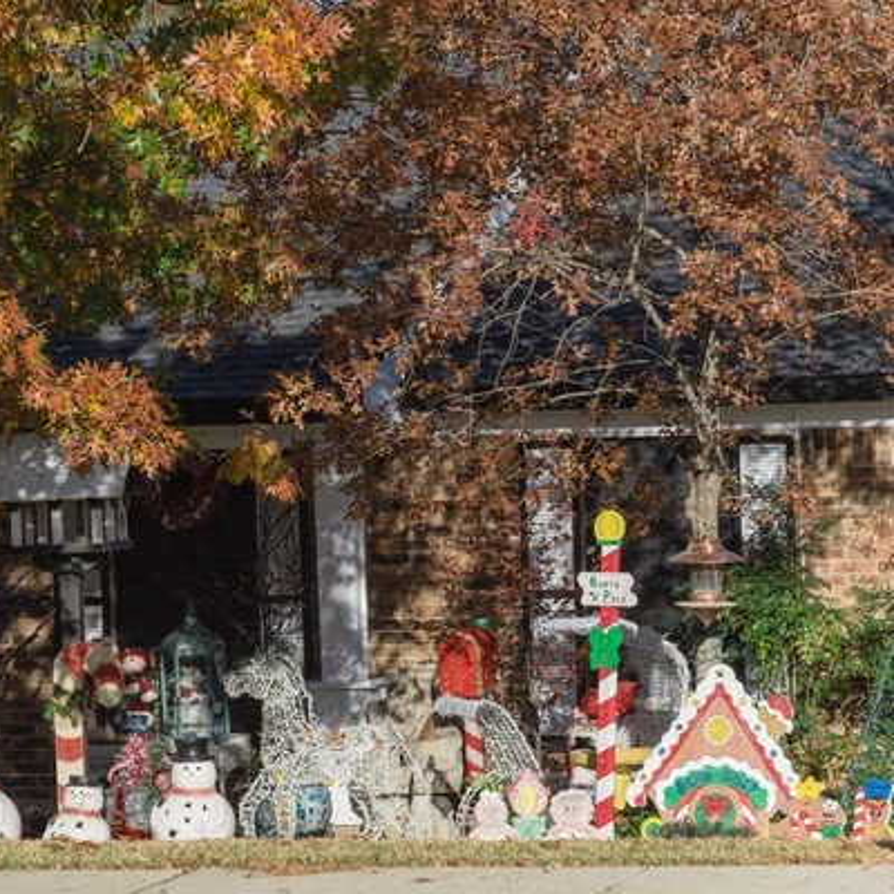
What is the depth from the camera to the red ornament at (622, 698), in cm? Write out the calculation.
Edge pixels: (578, 708), (638, 693)
Actual size across the view ~ 36.6 cm
Size in the image = sqrt((638 - 578)**2 + (708 - 693)**2) = 62 px
Focal length ~ 2290 px
Depth = focal length * actual size / size in the image = 2290 * 36.6 / 62 = 1351.8 cm
